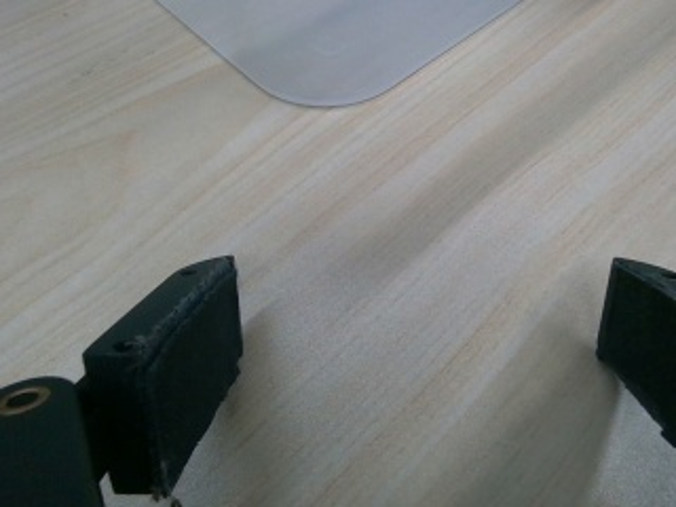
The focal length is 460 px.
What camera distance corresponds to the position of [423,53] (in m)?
0.156

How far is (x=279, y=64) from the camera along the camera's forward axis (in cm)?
16.0

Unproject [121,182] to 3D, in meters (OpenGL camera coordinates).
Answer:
(-0.063, 0.021, -0.141)

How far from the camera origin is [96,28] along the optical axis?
0.583 feet

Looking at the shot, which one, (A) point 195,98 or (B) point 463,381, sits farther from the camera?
(A) point 195,98

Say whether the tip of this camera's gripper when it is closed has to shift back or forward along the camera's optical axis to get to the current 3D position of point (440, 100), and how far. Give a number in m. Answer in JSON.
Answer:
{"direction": "forward", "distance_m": 0.033}

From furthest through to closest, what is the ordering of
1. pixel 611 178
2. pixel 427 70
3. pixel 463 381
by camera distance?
pixel 427 70 → pixel 611 178 → pixel 463 381

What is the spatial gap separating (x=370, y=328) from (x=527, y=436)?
0.043m

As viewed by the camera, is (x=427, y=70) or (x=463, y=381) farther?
(x=427, y=70)

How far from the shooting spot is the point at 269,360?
11.1cm

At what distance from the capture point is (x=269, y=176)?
0.137 meters

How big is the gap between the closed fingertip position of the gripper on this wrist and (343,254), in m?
0.022

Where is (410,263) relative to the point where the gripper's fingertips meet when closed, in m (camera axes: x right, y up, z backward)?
(-0.001, 0.005, -0.007)

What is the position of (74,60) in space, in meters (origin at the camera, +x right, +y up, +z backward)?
(-0.092, 0.068, -0.170)

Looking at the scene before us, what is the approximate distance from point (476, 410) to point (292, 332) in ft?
0.154

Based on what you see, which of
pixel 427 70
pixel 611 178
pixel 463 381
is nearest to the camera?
pixel 463 381

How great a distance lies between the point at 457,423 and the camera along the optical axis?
0.100 m

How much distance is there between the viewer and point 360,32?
6.46 inches

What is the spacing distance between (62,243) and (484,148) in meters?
0.123

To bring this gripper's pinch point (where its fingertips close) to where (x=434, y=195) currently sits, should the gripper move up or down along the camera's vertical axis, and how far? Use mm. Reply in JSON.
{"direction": "up", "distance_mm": 24}

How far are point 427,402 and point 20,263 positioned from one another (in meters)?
0.114

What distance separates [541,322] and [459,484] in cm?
4.2

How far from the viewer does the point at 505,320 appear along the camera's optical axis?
10.9cm

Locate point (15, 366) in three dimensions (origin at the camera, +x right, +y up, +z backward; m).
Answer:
(-0.077, -0.027, -0.117)

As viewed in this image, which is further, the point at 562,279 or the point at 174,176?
the point at 174,176

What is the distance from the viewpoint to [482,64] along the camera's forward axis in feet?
0.495

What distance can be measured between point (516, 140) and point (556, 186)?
20 mm
